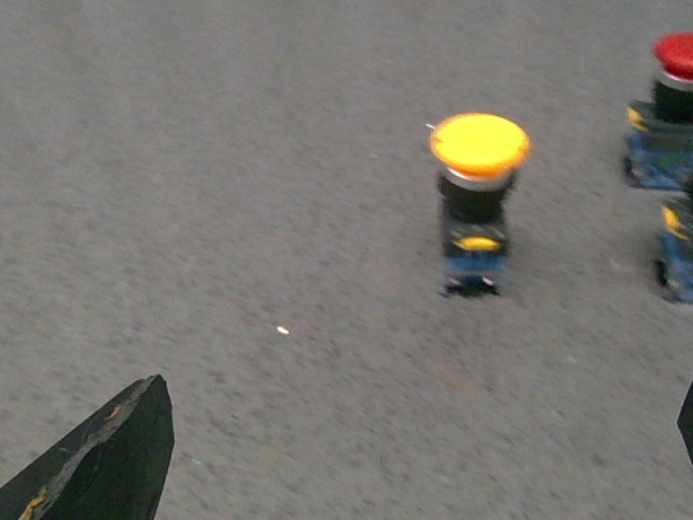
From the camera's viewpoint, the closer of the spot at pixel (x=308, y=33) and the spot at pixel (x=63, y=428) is the spot at pixel (x=63, y=428).
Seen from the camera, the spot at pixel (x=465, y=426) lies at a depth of 23 cm.
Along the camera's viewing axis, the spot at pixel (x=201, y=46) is 53 cm out.
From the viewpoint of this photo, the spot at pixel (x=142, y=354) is 27 cm away.
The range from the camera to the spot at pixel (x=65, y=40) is 56 cm.
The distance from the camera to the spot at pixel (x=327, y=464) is 22 cm.
